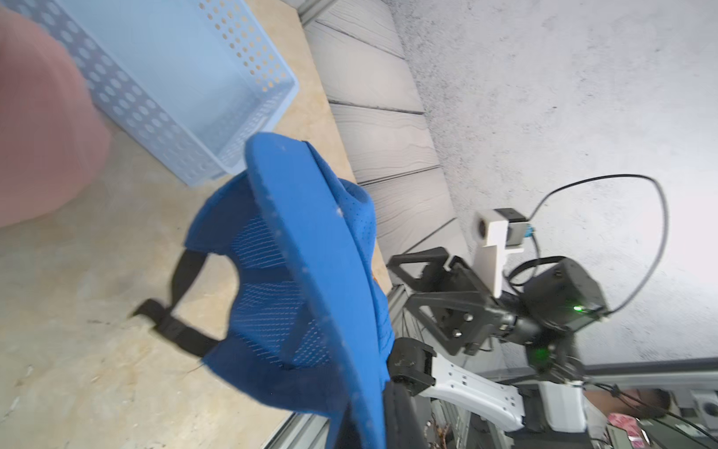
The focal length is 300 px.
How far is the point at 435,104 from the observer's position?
0.705 meters

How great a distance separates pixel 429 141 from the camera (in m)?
0.723

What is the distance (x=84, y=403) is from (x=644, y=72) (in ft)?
2.948

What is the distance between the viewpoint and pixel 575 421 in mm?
383

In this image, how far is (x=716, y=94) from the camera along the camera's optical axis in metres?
0.487

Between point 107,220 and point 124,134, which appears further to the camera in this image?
point 124,134

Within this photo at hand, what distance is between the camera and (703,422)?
1.773 ft

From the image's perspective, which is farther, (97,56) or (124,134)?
(124,134)

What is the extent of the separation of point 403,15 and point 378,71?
125mm

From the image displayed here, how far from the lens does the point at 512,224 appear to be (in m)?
0.298

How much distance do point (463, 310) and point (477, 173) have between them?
0.482m

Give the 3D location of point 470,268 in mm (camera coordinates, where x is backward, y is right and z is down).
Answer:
(-346, 132, 49)

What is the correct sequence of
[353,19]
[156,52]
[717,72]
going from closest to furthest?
[156,52]
[717,72]
[353,19]

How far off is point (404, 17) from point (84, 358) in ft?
2.579

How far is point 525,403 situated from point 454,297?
0.946 feet

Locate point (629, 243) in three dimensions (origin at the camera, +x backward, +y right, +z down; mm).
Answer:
(-589, 556, 36)

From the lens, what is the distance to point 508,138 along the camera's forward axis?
2.135 feet

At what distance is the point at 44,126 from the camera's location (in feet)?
0.737

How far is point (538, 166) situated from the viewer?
2.087 ft

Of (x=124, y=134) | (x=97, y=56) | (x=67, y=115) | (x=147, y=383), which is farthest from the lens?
(x=124, y=134)

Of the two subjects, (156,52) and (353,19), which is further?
(353,19)

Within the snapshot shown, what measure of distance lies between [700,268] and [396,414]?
2.628 ft

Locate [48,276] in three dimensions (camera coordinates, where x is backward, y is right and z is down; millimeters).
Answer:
(-266, -267, 41)
